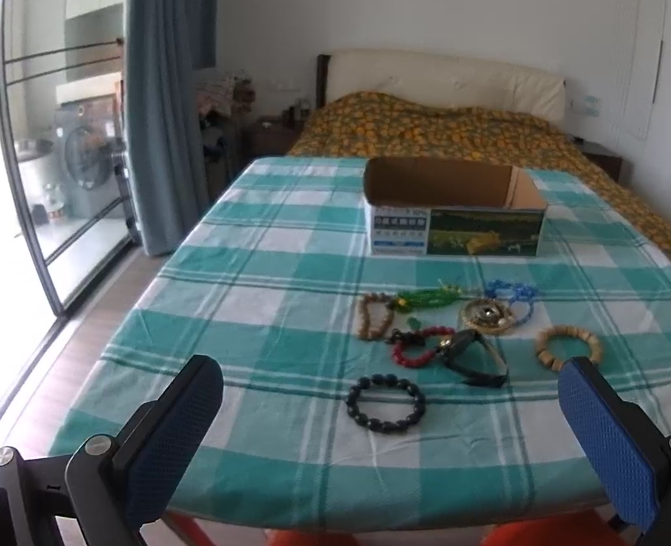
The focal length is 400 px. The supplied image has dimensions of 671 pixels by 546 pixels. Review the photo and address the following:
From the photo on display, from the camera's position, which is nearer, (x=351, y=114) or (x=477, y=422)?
(x=477, y=422)

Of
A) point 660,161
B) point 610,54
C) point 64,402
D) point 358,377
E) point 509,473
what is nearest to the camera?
point 509,473

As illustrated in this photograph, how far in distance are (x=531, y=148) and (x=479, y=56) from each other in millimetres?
811

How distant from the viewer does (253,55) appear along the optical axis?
2518mm

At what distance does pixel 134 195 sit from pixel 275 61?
1422 millimetres

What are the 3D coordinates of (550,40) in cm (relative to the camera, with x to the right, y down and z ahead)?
(149.0, -165.8, 218.4)

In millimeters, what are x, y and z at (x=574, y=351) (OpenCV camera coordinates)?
(278, 98, 404)

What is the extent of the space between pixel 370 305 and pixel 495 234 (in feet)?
0.76

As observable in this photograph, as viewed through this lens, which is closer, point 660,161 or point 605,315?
point 605,315

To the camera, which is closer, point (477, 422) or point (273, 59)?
point (477, 422)

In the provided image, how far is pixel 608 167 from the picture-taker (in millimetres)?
2306

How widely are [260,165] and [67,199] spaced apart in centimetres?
227.3

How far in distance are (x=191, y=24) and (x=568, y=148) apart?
8.532 ft

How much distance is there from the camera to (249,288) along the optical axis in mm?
535

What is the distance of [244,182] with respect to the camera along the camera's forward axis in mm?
873

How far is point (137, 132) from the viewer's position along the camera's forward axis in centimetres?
171.3

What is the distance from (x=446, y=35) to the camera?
2296 millimetres

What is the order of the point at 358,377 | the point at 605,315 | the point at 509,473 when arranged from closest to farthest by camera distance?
the point at 509,473, the point at 358,377, the point at 605,315

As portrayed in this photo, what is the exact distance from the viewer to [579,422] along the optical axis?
0.09 metres

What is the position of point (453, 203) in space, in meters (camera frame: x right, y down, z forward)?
(0.230, -0.135, 0.752)

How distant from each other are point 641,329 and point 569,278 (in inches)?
5.68

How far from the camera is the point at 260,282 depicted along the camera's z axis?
548mm

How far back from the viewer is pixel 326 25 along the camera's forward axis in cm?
235.5
